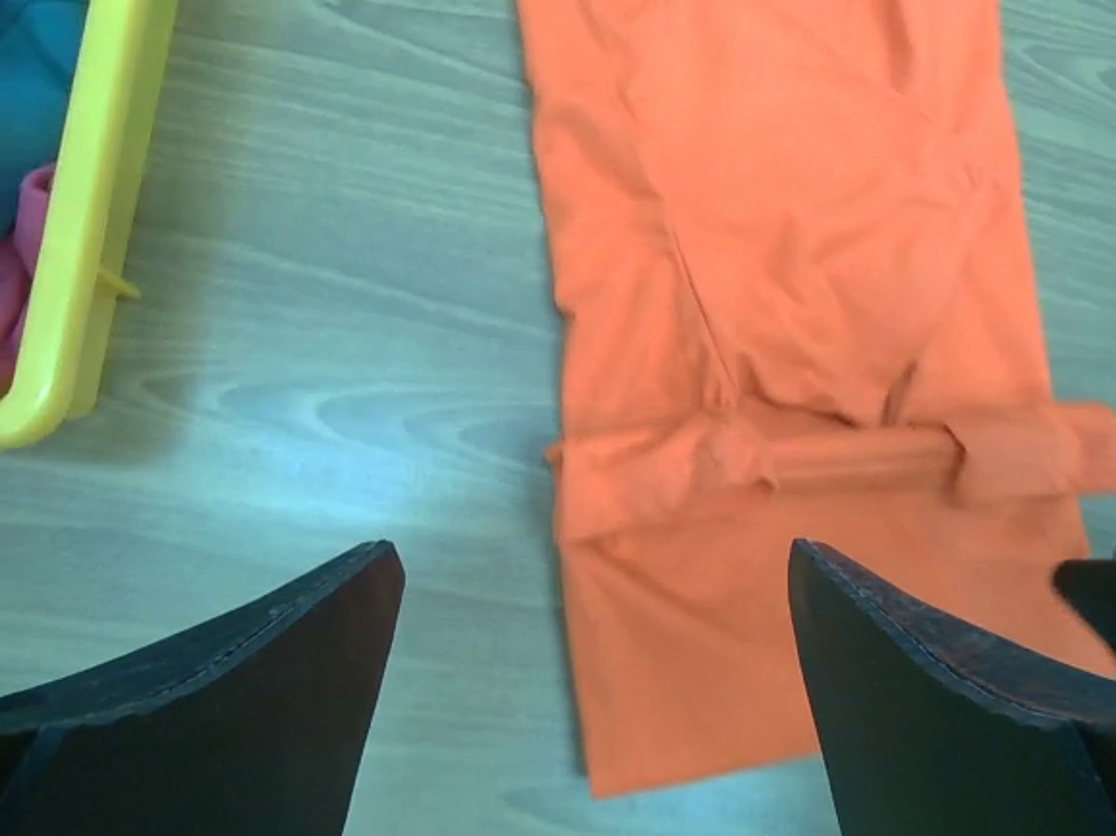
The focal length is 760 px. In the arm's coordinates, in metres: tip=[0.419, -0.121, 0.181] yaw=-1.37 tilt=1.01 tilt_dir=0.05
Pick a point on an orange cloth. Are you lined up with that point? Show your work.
Orange cloth: pixel (782, 178)
Spot straight below the gripper: (518, 554)
Offset right in the image ≈ 0.117 m
Offset up in the image ≈ 0.168 m
Image right, in the arm's axes = (cos(yaw), sin(yaw)) = (cos(-1.37), sin(-1.37)) = (0.199, -0.980)
Image up, in the arm's axes = (-sin(yaw), cos(yaw)) = (0.980, 0.199)
Move = offset right × image right + offset up × image up = 0.117 × (0.199, -0.980) + 0.168 × (0.980, 0.199) = (0.188, -0.081) m
Goal = tip + move = (0.419, -0.121) + (0.188, -0.081) = (0.607, -0.202) m
Length of the move = √(0.188² + (-0.081)²) = 0.205 m
Lined up (within 0.02 m)? 0.205 ≥ 0.02, so no
